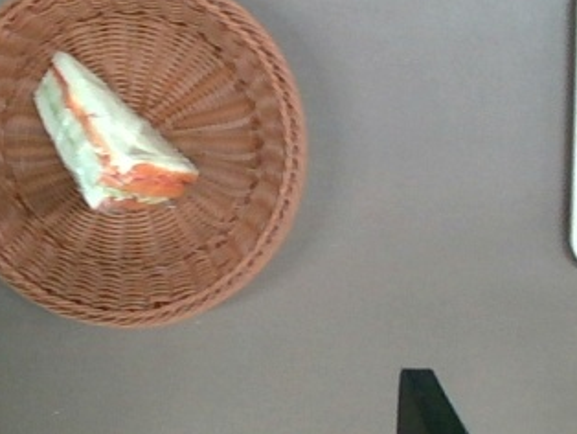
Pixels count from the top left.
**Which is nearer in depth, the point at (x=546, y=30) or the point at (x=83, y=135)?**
The point at (x=83, y=135).

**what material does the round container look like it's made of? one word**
Wicker

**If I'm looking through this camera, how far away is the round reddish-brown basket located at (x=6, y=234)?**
Roughly 59.0 centimetres.

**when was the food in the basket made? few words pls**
Can't tell from the photo.

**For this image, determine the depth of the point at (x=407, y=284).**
Roughly 64.6 centimetres.

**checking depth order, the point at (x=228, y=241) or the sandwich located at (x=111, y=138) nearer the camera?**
The sandwich located at (x=111, y=138).

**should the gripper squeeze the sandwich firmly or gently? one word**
Gently

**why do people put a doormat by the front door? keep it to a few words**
To wipe dirt off shoes.

